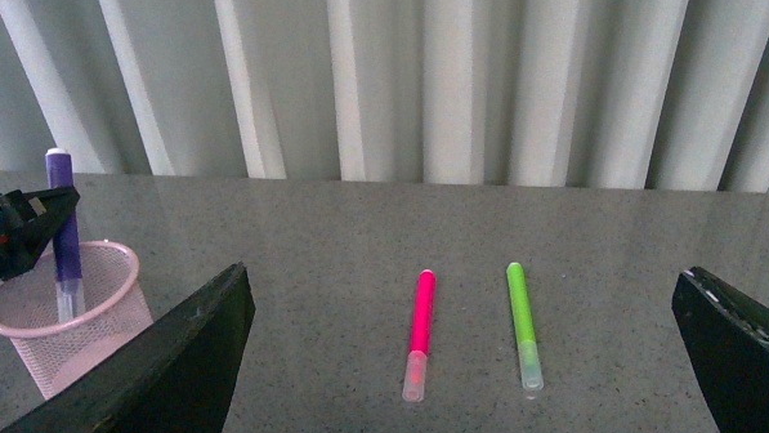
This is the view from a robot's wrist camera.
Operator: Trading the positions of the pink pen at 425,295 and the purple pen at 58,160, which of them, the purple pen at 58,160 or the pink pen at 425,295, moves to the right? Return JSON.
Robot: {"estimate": "the purple pen"}
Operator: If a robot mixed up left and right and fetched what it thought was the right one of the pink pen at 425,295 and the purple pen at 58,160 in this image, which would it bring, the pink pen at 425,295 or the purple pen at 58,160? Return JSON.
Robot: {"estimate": "the purple pen"}
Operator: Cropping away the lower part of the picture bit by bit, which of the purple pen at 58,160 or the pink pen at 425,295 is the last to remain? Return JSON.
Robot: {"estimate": "the purple pen"}
